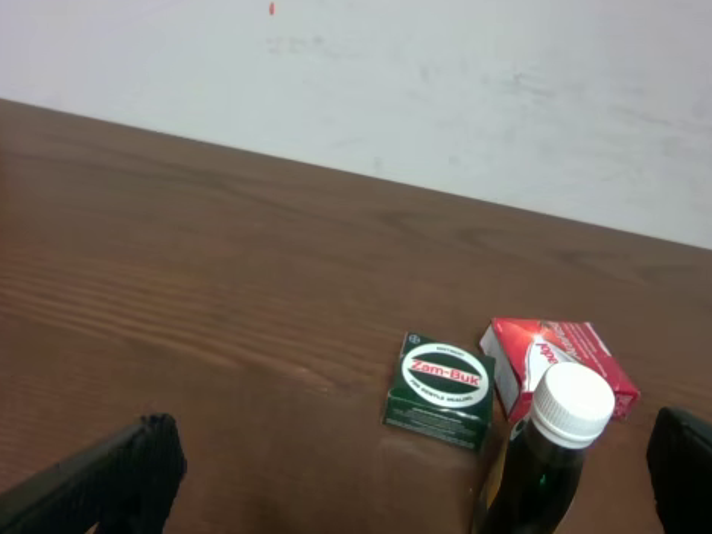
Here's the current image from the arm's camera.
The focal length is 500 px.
If this image is rotated 90 degrees clockwise, would the bottle located at (527, 495) end up below or above the gripper?
below

Is the gripper's right side, from the camera's view, the side facing the bottle located at (527, 495)?
yes

